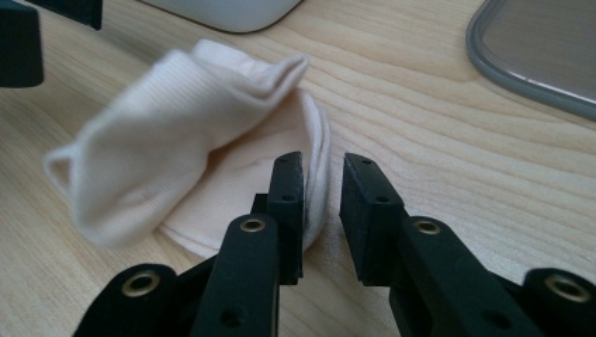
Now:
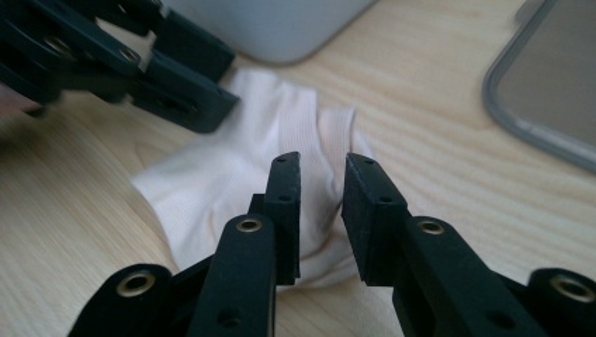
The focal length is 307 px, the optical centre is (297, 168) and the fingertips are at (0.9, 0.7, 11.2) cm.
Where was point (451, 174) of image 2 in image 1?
[431, 132]
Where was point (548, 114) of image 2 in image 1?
[543, 61]
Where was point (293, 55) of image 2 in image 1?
[260, 23]
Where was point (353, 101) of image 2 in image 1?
[325, 63]
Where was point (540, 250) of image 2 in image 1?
[530, 207]
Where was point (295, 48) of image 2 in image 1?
[263, 15]
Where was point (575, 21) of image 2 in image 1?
out of view
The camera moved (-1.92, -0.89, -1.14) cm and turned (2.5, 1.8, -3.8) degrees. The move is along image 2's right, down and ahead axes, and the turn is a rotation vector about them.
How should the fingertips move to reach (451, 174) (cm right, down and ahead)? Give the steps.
In image 1: (431, 132)
Lens distortion: small
Without the rotation = (431, 132) rotated by (-2.5, -1.8, 3.8) degrees = (421, 154)
Disparity in x = 421 − 451 = -30 px
Pixels from centre = 421 − 297 = 124 px
Depth = (focal length × move right − pixels from centre × move ahead) ÷ disparity = (307 × (-1.92) − 124 × (-1.14)) ÷ (-30) = (-589.44 − (-141.36)) ÷ (-30) = -448.08 ÷ (-30) = 14.9 cm
Right of the camera = (x − centre x) × depth ÷ focal length = (451 − 297) × 14.9 ÷ 307 = 7.5 cm
Down from the camera = (y − centre y) × depth ÷ focal length = (174 − 168) × 14.9 ÷ 307 = 0.3 cm
Offset = (right, down, depth) − fingertips = (7.5, 0.3, 14.9) − (0.9, 0.7, 11.2) = (6.6, -0.4, 3.7) cm
Between the fingers? no
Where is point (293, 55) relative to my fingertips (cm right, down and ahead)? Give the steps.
In image 1: (260, 23)
Lens distortion: small
Without the rotation = (260, 23) rotated by (-2.5, -1.8, 3.8) degrees = (260, 36)
Disparity in x = 260 − 293 = -33 px
Pixels from centre = 260 − 297 = -37 px
Depth = (focal length × move right − pixels from centre × move ahead) ÷ disparity = (307 × (-1.92) − (-37) × (-1.14)) ÷ (-33) = (-589.44 − 42.18) ÷ (-33) = -631.62 ÷ (-33) = 19.1 cm
Right of the camera = (x − centre x) × depth ÷ focal length = (293 − 297) × 19.1 ÷ 307 = -0.2 cm
Down from the camera = (y − centre y) × depth ÷ focal length = (55 − 168) × 19.1 ÷ 307 = -7.0 cm
Offset = (right, down, depth) − fingertips = (-0.2, -7.0, 19.1) − (0.9, 0.7, 11.2) = (-1.1, -7.7, 7.9) cm
Between the fingers? no
